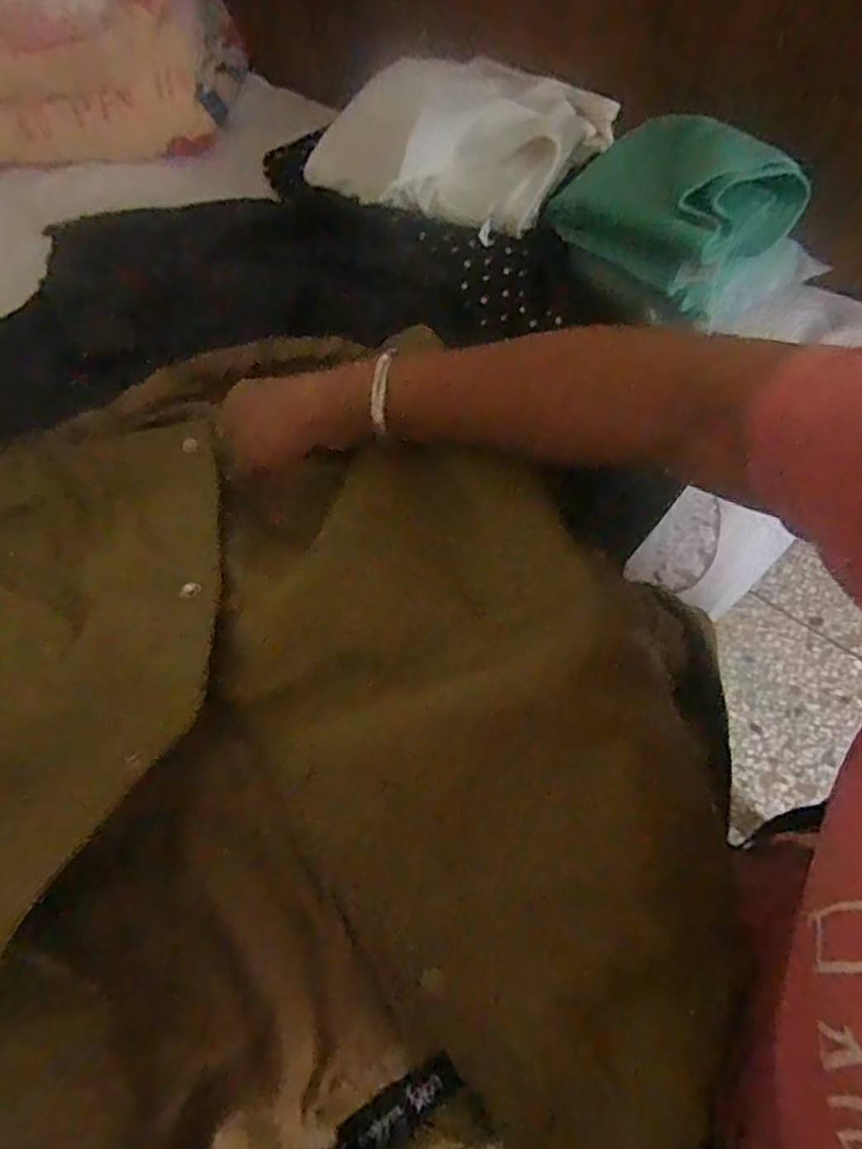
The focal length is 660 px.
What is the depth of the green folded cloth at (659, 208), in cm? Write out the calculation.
Endpoints: (606, 298), (772, 145)
True span ≈ 17.0 cm
Span in the image = √((772 - 606)² + (298 - 145)²) = 226 px
Depth = focal length · true span / span in the image = 660 · 17.0 / 226 = 49.6 cm
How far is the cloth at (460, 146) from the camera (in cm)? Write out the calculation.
Endpoints: (305, 178), (617, 105)
True span ≈ 28.5 cm
Span in the image = √((617 - 305)² + (178 - 105)²) = 320 px
Depth = focal length · true span / span in the image = 660 · 28.5 / 320 = 58.8 cm
